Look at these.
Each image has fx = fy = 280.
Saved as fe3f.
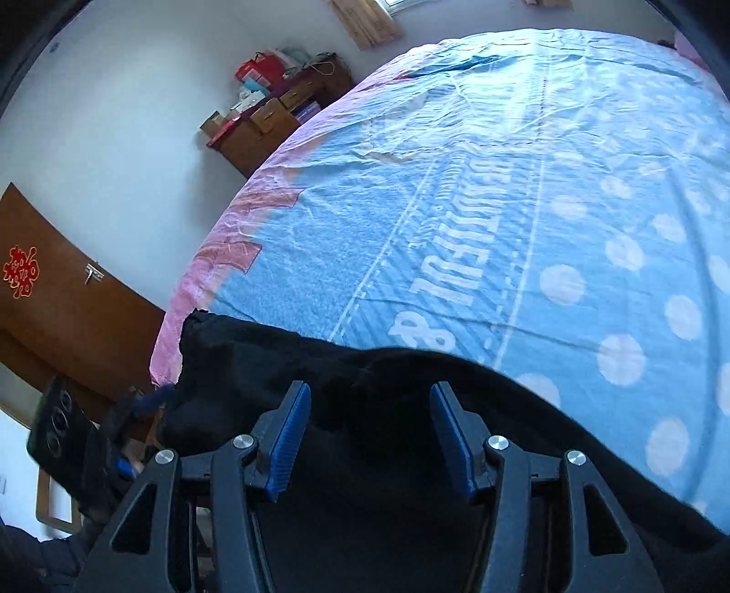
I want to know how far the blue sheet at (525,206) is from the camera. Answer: 17.5 centimetres
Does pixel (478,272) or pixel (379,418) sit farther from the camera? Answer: pixel (478,272)
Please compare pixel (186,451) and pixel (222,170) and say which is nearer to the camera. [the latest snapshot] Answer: pixel (186,451)
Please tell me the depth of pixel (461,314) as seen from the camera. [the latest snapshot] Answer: 16.3 centimetres
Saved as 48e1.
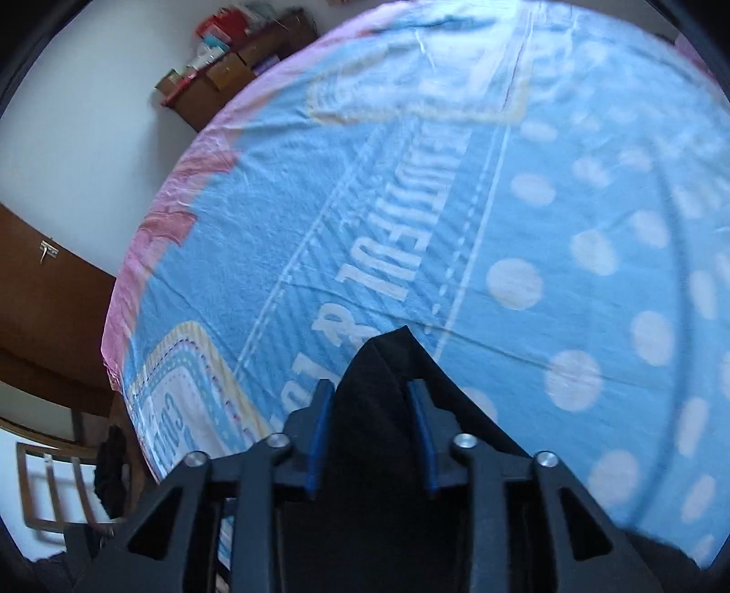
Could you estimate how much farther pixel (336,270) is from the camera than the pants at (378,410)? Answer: 6.0 centimetres
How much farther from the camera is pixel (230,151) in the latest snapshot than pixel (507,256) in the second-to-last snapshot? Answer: 16.9 centimetres
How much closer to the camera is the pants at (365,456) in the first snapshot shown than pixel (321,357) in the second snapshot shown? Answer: 2.6 centimetres
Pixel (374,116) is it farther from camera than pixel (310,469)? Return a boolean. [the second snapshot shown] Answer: true
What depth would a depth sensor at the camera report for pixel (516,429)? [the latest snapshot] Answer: 11.0 centimetres
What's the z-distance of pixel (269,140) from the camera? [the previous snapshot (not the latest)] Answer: 147.8 centimetres
